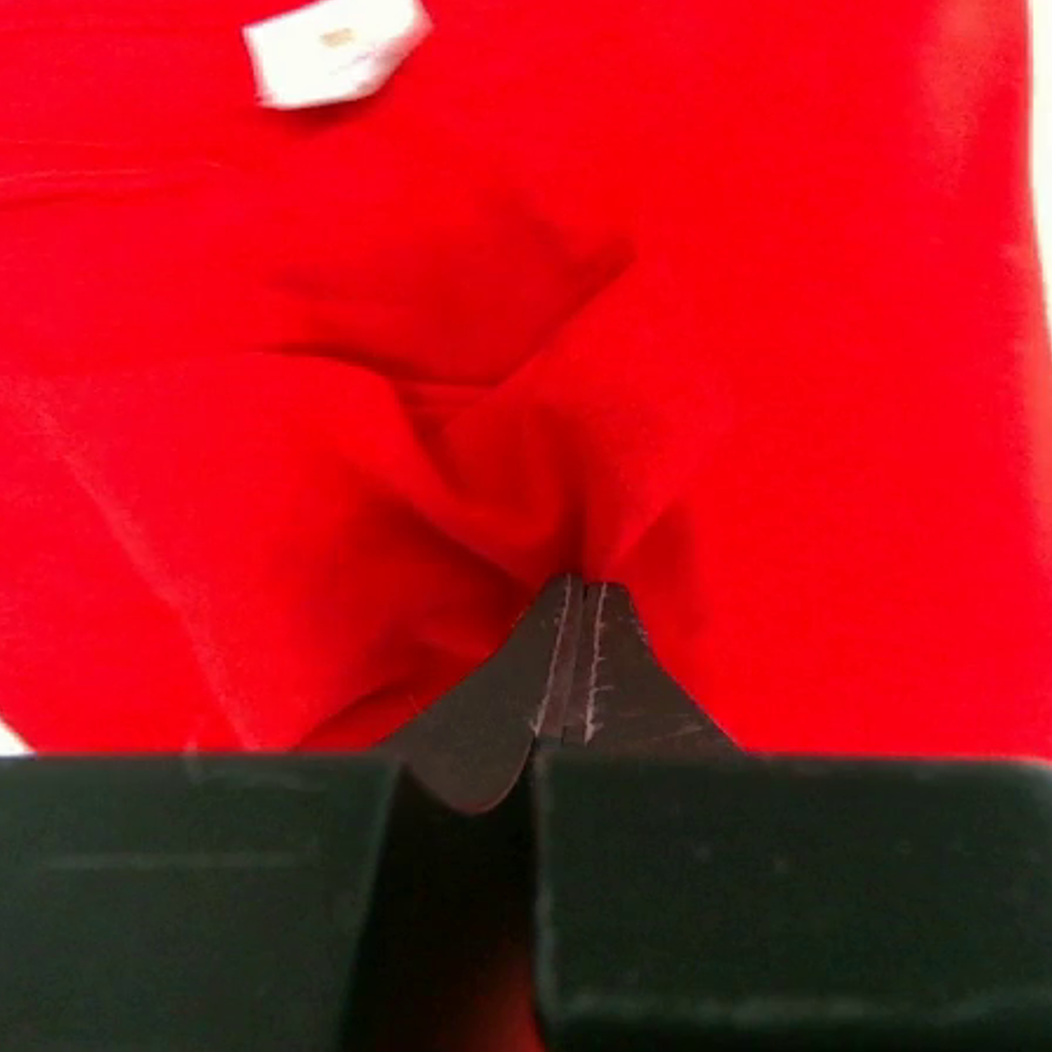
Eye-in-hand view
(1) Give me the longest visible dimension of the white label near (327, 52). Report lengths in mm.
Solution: ~28 mm
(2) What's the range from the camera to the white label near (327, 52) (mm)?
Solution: ~142 mm
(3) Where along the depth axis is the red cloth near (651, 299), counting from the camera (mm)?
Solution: ~153 mm
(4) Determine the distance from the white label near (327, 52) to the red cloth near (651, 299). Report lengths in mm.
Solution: ~63 mm
